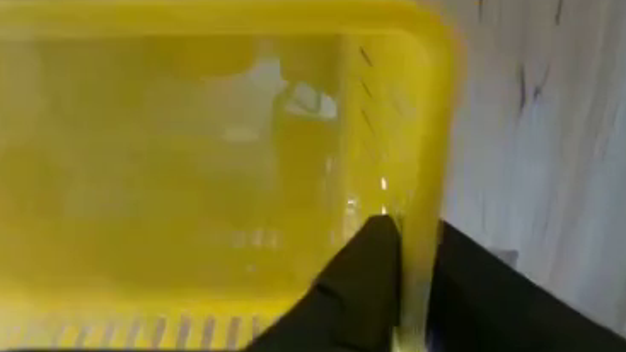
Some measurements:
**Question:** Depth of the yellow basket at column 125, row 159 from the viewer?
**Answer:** 14.4cm

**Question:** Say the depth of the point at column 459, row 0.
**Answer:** 12.1cm

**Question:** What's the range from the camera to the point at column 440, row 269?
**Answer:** 8.4cm

